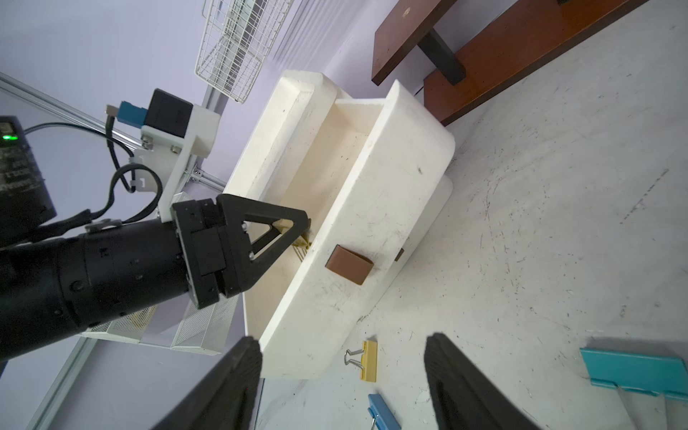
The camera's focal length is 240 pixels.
Camera-to-spot at 584,400 range in cm?
19.8
depth of the spot at 534,374
In cm, please.
22.9
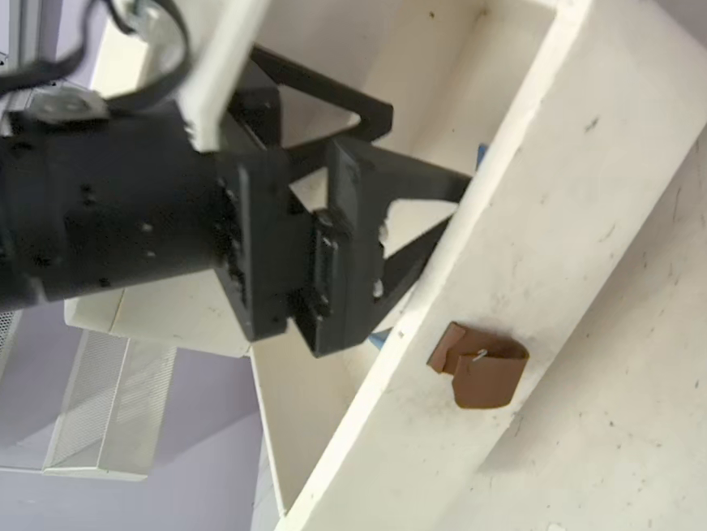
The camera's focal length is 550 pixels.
Camera-to-spot at 551,487 range in cm?
30.3
depth of the spot at 510,130
In cm, please.
17.8
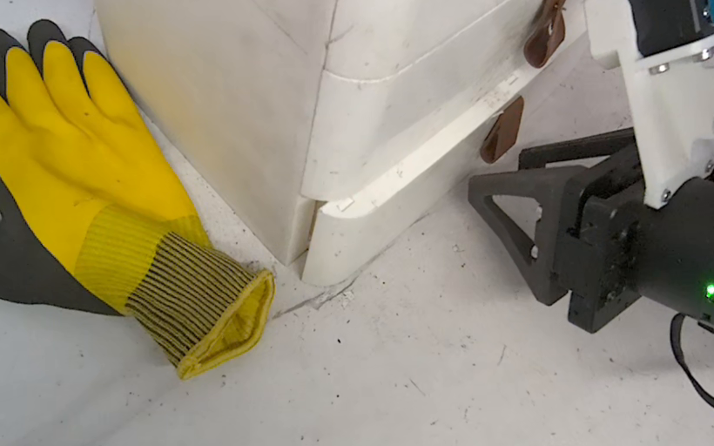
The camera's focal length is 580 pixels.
Camera-to-spot at 493,54 range in cm?
27.6
depth of the spot at 331,105
In cm, please.
21.8
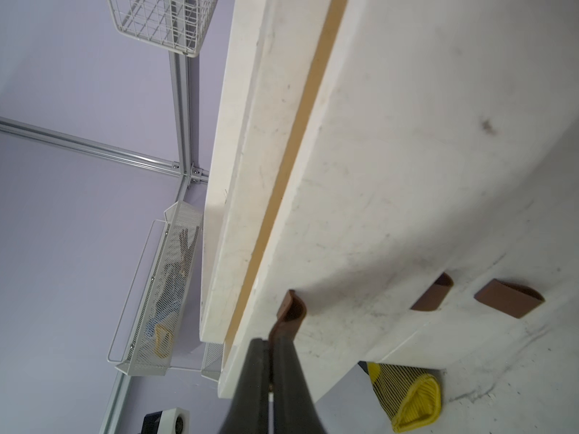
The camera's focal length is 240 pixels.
Camera-to-spot at 263,127 range in cm?
9.5
depth of the spot at 316,138
In cm, please.
6.6
